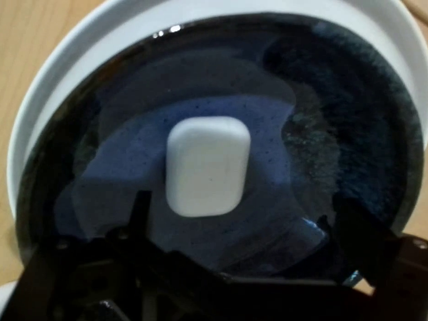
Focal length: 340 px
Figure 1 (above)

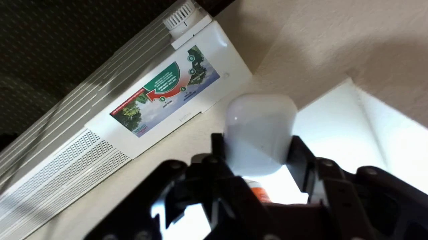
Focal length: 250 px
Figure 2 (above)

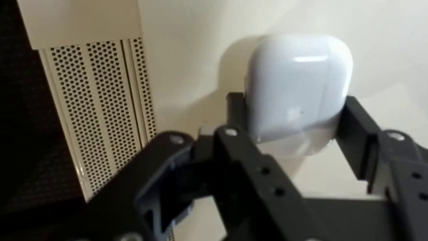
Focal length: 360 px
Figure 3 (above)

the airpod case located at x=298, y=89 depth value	148 mm
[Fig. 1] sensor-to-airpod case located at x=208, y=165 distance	182 mm
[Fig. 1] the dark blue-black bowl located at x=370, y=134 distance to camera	157 mm
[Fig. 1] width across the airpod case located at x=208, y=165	45 mm
